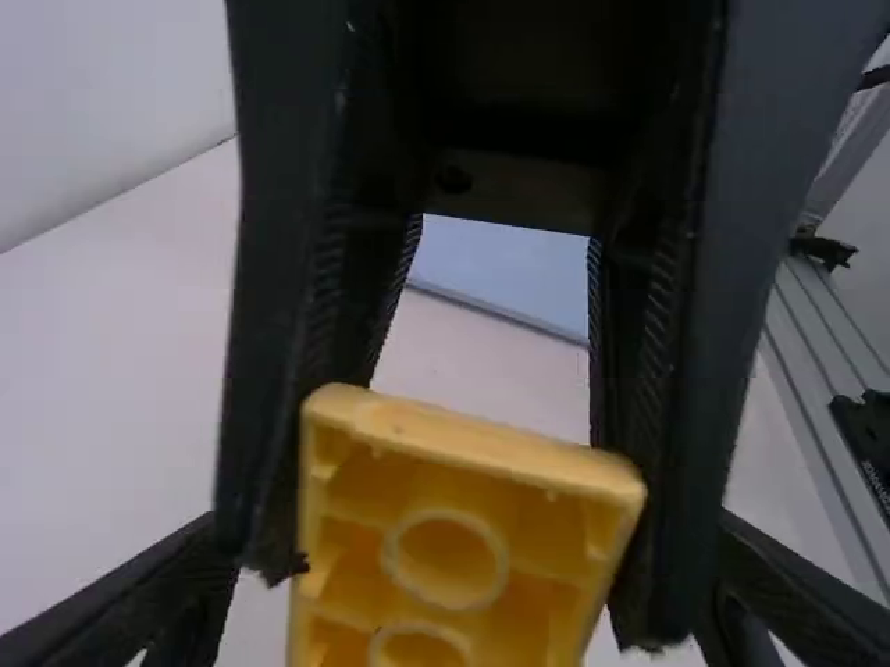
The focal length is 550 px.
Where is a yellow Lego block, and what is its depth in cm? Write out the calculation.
Position in the image: (462, 538)
Opposite edges: (299, 524), (624, 544)
Apparent span = sqrt((624 - 299)^2 + (544 - 524)^2) = 326 px
True span ≈ 3.1 cm
Depth = focal length * true span / apparent span = 550 * 3.1 / 326 = 5.2 cm
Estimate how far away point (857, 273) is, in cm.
83.1
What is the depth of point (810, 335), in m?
0.603
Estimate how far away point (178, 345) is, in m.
0.388
